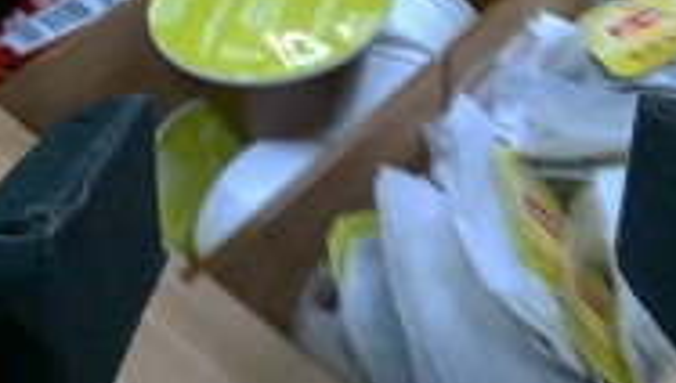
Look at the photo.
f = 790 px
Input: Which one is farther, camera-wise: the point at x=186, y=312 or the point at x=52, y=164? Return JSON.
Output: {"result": "point at x=186, y=312"}
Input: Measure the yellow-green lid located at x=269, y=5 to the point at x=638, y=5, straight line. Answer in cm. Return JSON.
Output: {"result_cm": 9.6}
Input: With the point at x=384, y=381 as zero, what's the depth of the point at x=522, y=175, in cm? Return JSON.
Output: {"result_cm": 2.2}
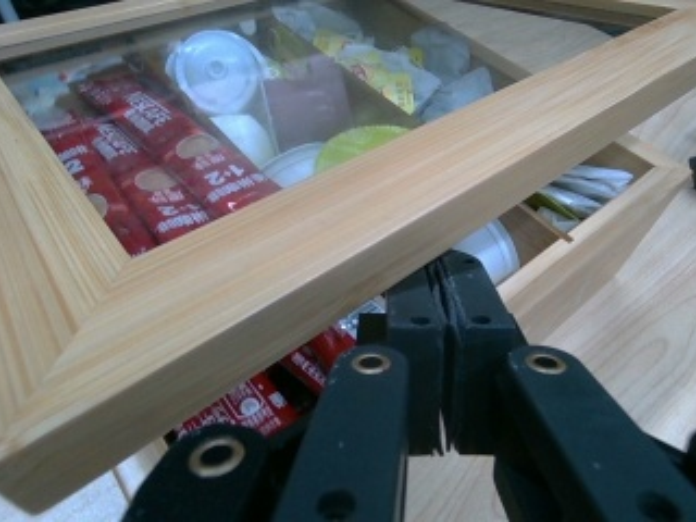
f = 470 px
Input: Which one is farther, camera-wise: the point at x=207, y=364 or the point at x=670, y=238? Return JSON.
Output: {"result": "point at x=670, y=238"}
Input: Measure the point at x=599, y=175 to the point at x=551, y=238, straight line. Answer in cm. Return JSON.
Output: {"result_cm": 4.8}
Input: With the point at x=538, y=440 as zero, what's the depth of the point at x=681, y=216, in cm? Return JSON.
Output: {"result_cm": 21.9}
